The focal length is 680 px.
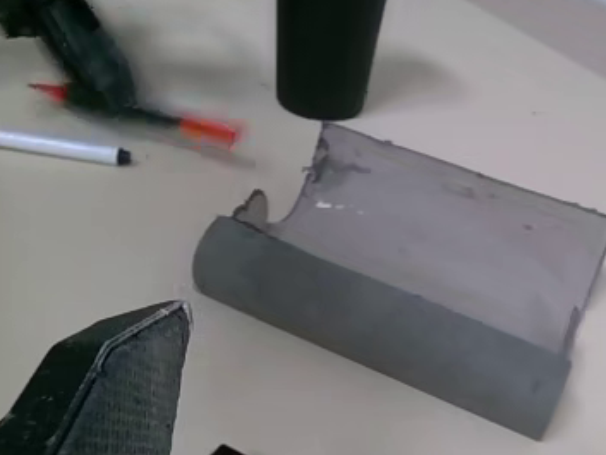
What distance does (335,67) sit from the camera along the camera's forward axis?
41.2 centimetres

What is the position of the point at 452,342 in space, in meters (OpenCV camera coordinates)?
(0.055, 0.042, 0.239)

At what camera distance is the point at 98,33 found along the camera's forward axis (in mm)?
383

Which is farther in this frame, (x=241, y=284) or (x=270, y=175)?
(x=270, y=175)

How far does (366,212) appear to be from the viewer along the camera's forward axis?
1.115 ft

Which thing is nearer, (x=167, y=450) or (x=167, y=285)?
(x=167, y=450)

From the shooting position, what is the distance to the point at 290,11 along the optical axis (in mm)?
391

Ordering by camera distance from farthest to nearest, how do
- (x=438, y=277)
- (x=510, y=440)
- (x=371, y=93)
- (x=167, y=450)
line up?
(x=371, y=93) > (x=438, y=277) > (x=510, y=440) > (x=167, y=450)

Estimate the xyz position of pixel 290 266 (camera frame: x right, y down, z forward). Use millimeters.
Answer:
(-4, 16, 262)

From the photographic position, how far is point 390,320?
0.810ft

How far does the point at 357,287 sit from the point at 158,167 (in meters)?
0.171

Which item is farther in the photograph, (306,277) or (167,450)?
(306,277)

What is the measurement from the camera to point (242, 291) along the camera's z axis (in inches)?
10.70

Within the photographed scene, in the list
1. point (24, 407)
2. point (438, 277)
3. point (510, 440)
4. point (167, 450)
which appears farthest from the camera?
point (438, 277)

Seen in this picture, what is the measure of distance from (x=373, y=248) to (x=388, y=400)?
93 mm

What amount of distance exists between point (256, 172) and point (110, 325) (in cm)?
29.8

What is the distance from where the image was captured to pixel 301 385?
25.2cm

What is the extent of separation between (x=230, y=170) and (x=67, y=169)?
8.6cm

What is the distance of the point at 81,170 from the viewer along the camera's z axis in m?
0.374

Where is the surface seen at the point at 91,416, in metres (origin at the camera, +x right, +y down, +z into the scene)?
(-0.021, 0.019, 0.069)

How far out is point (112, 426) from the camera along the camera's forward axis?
0.073 m

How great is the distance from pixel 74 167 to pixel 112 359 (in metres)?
0.321

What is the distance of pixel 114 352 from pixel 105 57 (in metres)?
0.332
